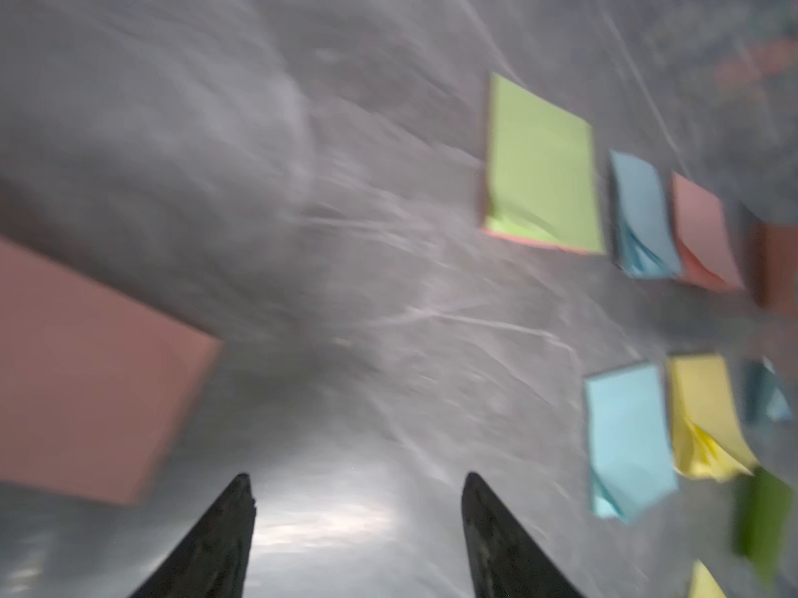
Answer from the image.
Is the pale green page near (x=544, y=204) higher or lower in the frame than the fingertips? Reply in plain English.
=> The pale green page near (x=544, y=204) is higher in the frame.
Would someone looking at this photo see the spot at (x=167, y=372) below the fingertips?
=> No.
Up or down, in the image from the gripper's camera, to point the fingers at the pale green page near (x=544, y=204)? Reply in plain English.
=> It has to go up to point at the pale green page near (x=544, y=204).
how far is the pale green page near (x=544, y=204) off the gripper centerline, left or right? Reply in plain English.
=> That's 0.102 metres right.
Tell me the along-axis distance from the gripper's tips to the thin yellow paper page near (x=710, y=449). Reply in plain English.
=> Still 0.102 metres.
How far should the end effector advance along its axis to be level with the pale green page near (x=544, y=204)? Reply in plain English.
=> The pale green page near (x=544, y=204) is 0.129 metres ahead.
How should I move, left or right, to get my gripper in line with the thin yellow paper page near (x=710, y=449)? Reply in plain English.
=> right
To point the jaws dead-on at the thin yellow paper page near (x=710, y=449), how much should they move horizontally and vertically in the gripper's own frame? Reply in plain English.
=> The alignment correction needed for the thin yellow paper page near (x=710, y=449) in the gripper frame is 0.243 metres right and 0.104 metres down.
